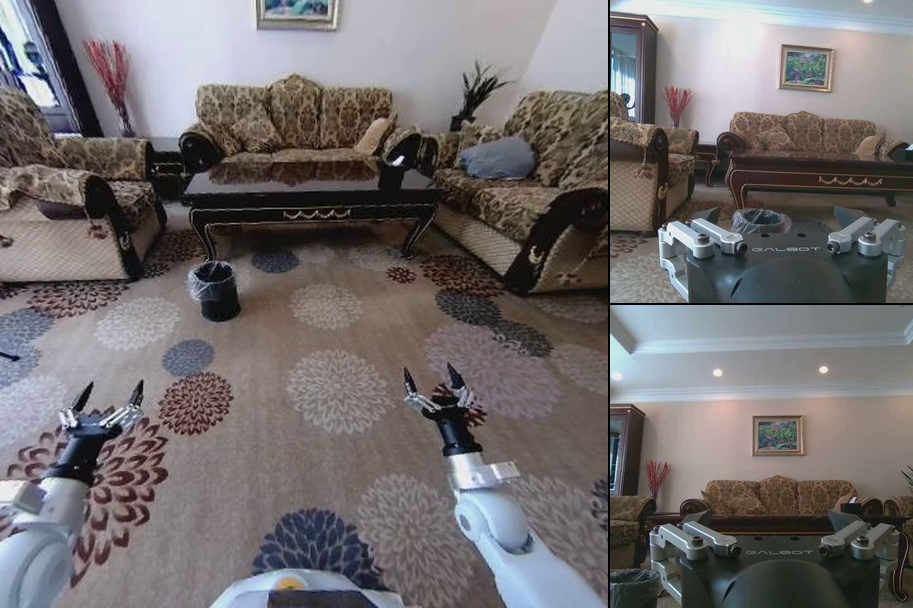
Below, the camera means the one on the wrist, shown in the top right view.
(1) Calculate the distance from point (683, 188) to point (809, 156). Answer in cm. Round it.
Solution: Just about 107 centimeters.
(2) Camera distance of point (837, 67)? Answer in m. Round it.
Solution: Around 3.76 meters.
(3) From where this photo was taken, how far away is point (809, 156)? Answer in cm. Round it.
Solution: It's roughly 176 centimeters from the lens.
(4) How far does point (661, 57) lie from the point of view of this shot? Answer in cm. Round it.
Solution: Looks like 361 centimeters.
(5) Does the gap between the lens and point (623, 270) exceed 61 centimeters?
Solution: yes
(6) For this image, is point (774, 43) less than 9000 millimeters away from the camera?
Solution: yes
